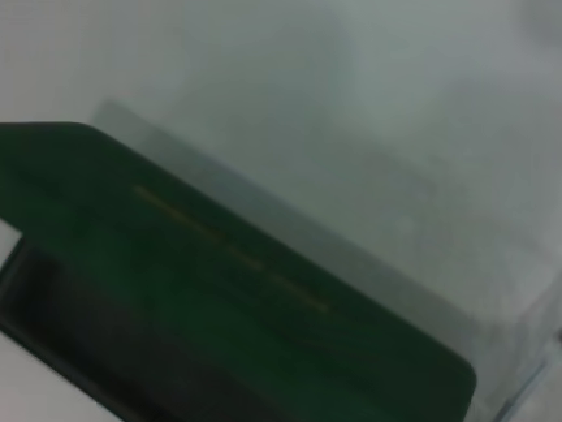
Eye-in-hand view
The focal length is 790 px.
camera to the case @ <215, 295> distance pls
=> 20.6 centimetres
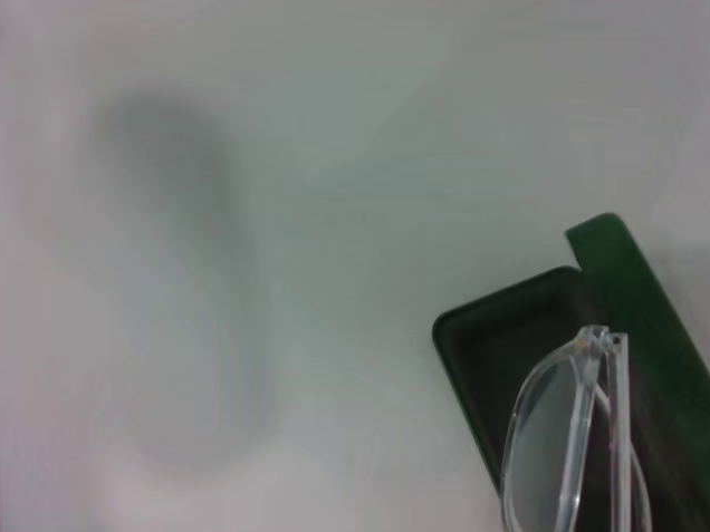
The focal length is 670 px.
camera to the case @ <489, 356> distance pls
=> 26.9 centimetres
